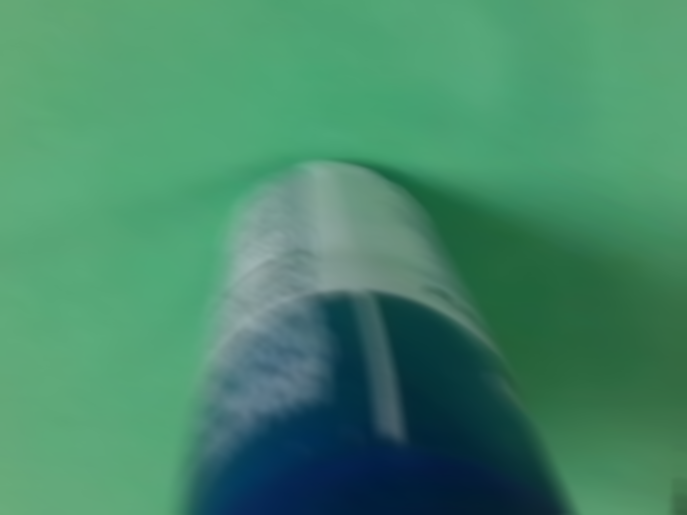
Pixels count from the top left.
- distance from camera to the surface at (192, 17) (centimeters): 22.7
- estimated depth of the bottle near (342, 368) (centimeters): 10.2
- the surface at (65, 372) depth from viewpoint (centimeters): 24.9
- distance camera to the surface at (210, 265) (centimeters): 24.2
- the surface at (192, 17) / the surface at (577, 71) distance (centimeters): 9.7
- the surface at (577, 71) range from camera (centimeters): 23.3
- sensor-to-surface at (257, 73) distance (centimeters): 23.0
